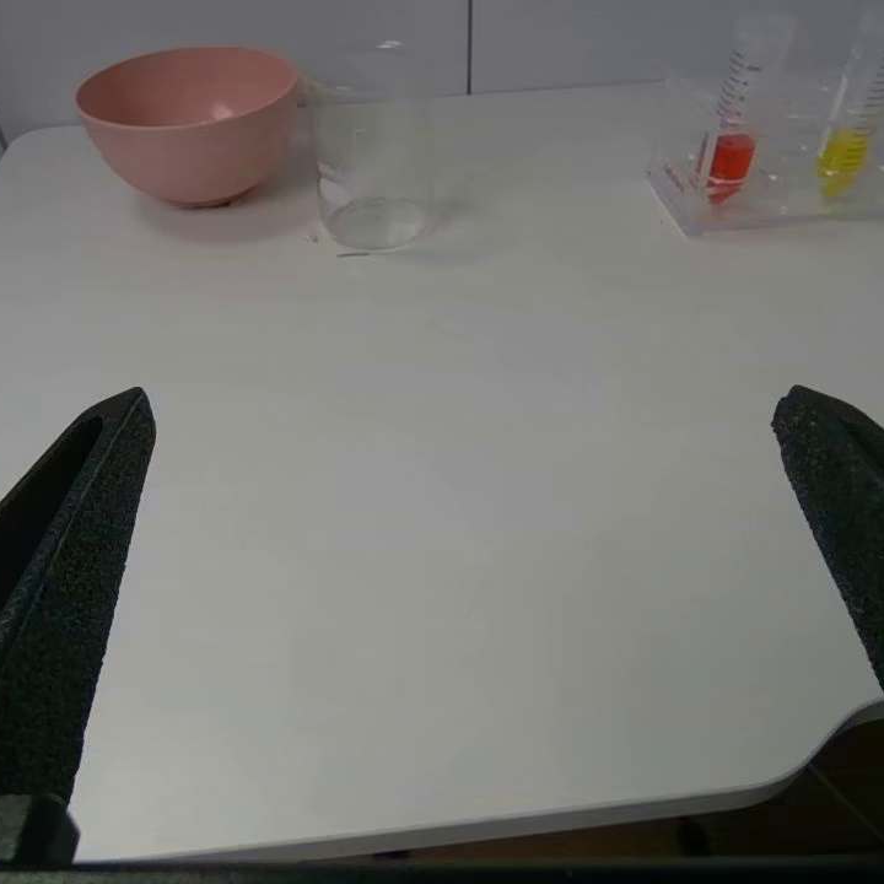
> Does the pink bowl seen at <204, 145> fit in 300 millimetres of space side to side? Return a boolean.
true
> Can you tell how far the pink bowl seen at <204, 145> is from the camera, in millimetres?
Roughly 489 millimetres from the viewpoint.
